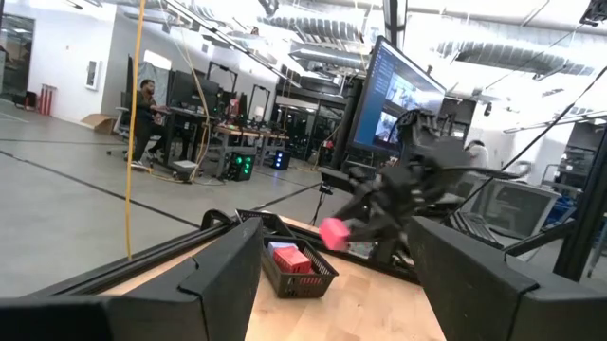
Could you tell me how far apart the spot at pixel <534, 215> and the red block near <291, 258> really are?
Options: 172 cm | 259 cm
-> 172 cm
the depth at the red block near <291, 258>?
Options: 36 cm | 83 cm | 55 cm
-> 55 cm
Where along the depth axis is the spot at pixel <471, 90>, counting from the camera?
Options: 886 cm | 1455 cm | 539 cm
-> 539 cm
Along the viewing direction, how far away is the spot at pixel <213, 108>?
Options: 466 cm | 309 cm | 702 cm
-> 466 cm
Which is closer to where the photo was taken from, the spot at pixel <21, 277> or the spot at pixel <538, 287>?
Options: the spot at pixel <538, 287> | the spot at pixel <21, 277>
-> the spot at pixel <538, 287>
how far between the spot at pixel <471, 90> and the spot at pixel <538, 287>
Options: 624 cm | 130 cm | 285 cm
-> 624 cm
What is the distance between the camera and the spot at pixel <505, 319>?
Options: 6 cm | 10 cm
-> 6 cm
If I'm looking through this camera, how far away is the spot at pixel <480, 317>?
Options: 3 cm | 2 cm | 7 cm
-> 7 cm
